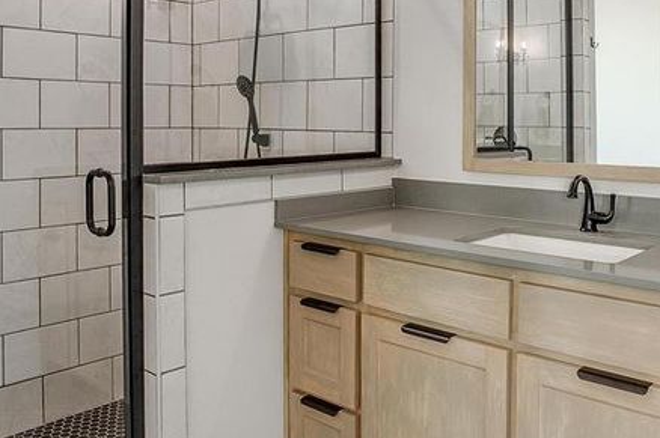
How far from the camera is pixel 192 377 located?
1.98 meters

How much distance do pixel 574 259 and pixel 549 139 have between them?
646 mm

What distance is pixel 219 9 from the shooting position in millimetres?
1958

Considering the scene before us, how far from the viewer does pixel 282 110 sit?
220cm

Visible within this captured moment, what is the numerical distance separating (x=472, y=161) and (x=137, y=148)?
1093 millimetres

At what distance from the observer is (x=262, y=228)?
2092 millimetres

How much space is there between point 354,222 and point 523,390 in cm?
75

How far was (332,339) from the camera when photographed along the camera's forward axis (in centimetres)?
204

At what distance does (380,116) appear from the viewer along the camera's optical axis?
249 centimetres

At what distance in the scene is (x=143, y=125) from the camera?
1812 millimetres

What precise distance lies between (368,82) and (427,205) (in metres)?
0.51

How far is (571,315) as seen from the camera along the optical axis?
150cm

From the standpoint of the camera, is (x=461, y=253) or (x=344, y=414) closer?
(x=461, y=253)

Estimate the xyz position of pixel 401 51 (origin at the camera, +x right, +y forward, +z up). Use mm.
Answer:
(268, 2418, 625)

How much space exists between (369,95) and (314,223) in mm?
633

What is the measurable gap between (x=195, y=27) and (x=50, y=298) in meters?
0.82

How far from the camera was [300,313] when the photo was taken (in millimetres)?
2126

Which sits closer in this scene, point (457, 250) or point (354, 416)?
point (457, 250)

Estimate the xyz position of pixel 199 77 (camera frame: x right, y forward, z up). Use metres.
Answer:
(-0.37, 1.92, 0.41)

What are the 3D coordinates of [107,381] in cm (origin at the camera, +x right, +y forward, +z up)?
(-59, 191, -42)
